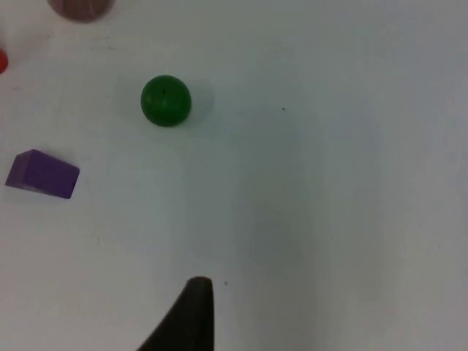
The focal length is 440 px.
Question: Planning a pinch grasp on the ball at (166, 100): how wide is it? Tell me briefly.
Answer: Best guess: 4.4 cm.

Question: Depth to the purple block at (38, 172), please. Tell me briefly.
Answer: Its depth is about 36.9 cm.

